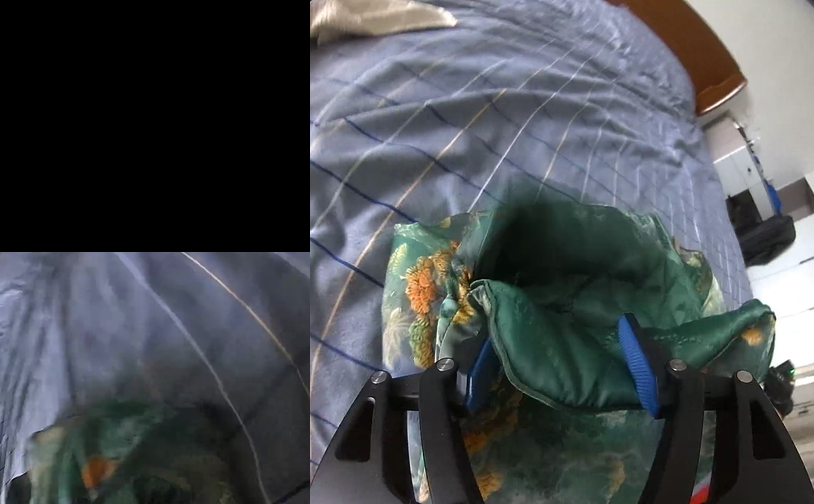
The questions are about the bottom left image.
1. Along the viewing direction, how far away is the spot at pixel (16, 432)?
47.2 cm
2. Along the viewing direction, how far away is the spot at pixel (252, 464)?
11.9 cm
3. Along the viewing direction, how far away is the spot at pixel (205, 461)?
11.6 cm
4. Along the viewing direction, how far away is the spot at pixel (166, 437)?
12.5 cm
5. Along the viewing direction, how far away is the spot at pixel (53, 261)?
73.9 cm
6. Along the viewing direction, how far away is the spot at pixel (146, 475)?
10.4 cm
